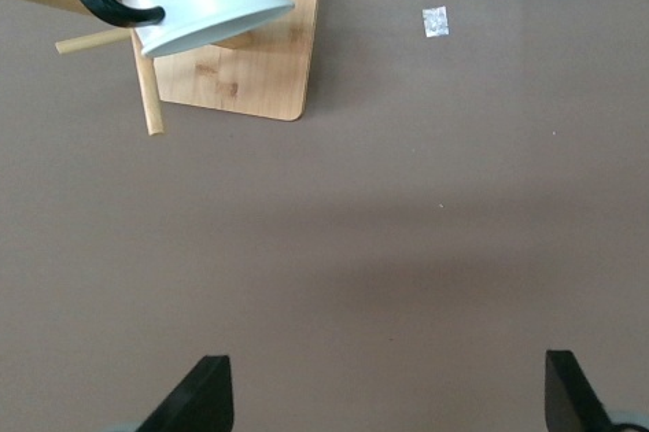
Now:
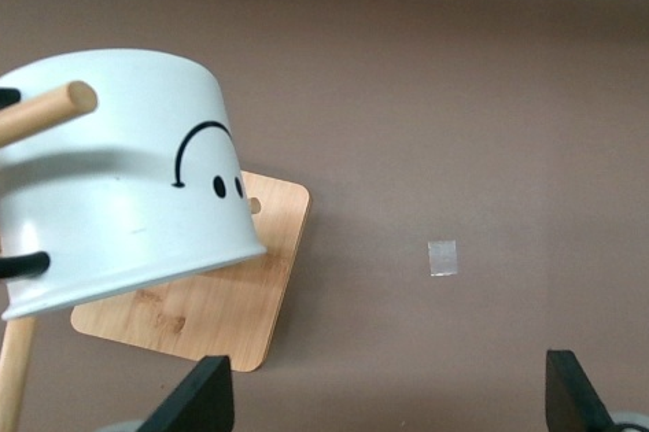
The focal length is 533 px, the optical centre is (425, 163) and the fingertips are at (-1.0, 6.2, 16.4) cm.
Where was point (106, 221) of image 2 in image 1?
out of view
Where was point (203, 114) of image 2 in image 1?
out of view
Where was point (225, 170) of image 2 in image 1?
out of view
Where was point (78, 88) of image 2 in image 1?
out of view
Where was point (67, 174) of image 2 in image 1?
out of view
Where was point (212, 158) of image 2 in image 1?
out of view
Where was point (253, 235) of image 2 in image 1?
out of view
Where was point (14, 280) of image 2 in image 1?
[145, 25]
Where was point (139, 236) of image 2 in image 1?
out of view
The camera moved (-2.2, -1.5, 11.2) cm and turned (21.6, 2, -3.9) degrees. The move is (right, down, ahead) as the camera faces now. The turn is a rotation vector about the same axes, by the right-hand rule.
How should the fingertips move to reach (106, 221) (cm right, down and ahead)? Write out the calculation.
Same point in image 1: out of view, so can't triangulate
Estimated depth ~ 18.0 cm
Right of the camera = (x - centre x) * depth / focal length = (106 - 425) * 18.0 / 533 = -10.8 cm
Down from the camera = (y - centre y) * depth / focal length = (221 - 163) * 18.0 / 533 = 2.0 cm
Offset = (right, down, depth) - fingertips = (-10.8, 2.0, 18.0) - (-1.0, 6.2, 16.4) = (-9.8, -4.2, 1.6) cm
If I closed now, would that point be between the fingertips? no
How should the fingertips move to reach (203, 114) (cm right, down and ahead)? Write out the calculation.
Same point in image 1: out of view, so can't triangulate
Estimated depth ~ 21.4 cm
Right of the camera = (x - centre x) * depth / focal length = (203 - 425) * 21.4 / 533 = -8.9 cm
Down from the camera = (y - centre y) * depth / focal length = (114 - 163) * 21.4 / 533 = -2.0 cm
Offset = (right, down, depth) - fingertips = (-8.9, -2.0, 21.4) - (-1.0, 6.2, 16.4) = (-7.9, -8.2, 5.0) cm
If I closed now, would that point be between the fingertips? no
